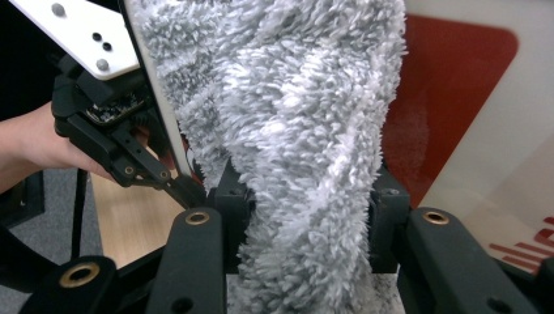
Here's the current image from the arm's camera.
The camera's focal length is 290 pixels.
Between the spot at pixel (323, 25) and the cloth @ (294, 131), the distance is 0.029 metres.
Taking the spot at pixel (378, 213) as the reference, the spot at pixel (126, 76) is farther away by 0.113 metres.
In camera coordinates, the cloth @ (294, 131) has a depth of 0.076 metres.
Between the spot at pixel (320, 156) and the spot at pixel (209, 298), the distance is 0.043 metres.
